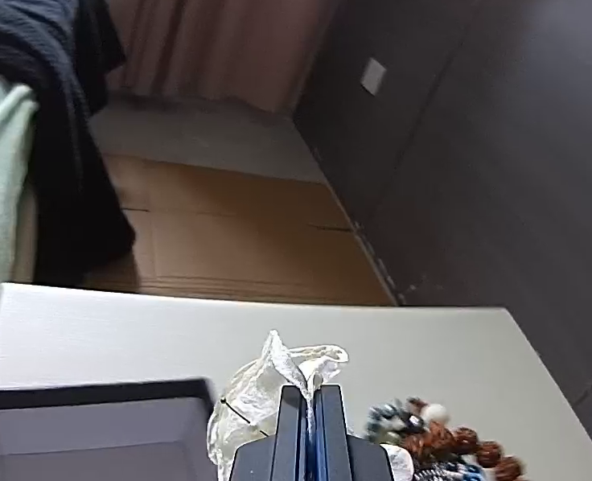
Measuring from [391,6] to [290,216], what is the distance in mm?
669

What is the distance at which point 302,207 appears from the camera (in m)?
1.356

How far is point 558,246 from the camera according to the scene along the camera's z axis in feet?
2.481

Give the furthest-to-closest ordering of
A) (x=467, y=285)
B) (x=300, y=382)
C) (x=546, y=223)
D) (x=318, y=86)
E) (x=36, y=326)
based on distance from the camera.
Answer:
(x=318, y=86) > (x=467, y=285) > (x=546, y=223) > (x=36, y=326) > (x=300, y=382)

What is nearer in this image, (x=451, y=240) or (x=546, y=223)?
(x=546, y=223)

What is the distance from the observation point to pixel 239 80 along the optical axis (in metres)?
1.595

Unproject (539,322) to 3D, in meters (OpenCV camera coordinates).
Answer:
(0.422, 0.139, 0.777)

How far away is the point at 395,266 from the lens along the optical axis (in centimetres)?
117.8

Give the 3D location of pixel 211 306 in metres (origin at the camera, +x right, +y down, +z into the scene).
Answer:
(-0.057, 0.045, 0.329)

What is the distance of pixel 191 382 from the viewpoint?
0.679ft

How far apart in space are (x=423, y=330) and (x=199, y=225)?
2.702ft

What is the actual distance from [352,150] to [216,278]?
61.2 cm

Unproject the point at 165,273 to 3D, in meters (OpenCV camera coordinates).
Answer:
(-0.265, 0.064, 0.978)

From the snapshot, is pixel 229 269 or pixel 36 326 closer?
pixel 36 326

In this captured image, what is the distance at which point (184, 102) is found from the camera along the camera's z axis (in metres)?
1.631

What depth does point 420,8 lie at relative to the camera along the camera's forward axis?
116.0cm

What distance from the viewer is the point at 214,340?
0.308 m

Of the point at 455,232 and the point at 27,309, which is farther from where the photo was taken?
the point at 455,232

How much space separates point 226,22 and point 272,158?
1.513 ft

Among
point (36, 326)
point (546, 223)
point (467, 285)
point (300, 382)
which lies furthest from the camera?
point (467, 285)

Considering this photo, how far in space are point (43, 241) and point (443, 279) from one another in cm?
77.8

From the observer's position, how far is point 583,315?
0.696 metres

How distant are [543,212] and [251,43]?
1.100 meters
